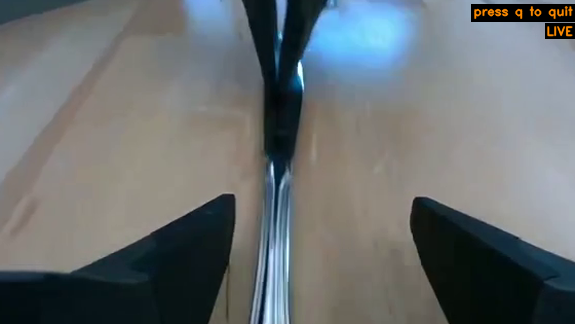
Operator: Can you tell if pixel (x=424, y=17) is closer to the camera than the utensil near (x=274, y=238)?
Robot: no
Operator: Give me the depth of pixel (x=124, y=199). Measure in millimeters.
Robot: Roughly 141 mm from the viewpoint.
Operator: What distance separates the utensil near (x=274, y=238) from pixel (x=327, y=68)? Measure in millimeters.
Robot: Somewhere around 118 mm.
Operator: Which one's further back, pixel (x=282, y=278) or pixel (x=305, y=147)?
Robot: Pixel (x=305, y=147) is further.
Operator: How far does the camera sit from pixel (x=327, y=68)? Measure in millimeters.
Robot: 199 mm or so.
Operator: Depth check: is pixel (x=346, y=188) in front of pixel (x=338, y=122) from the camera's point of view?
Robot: yes
